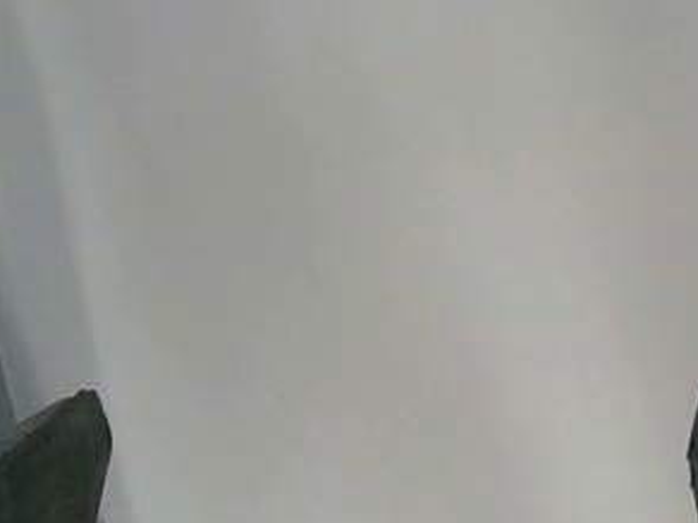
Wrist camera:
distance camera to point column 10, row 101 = 38.8 centimetres
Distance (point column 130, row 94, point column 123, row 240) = 5.2 centimetres
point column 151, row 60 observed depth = 37.6 centimetres
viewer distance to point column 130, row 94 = 37.7 centimetres
